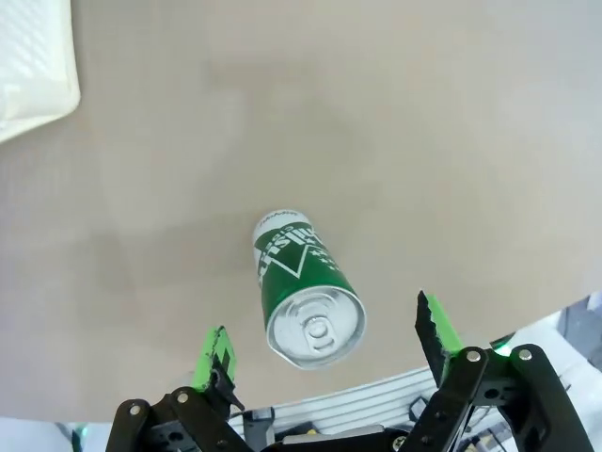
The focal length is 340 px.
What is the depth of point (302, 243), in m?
0.202
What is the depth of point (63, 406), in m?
0.308
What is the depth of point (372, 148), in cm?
27.5
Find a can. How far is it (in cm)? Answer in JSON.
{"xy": [305, 289], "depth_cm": 15.8}
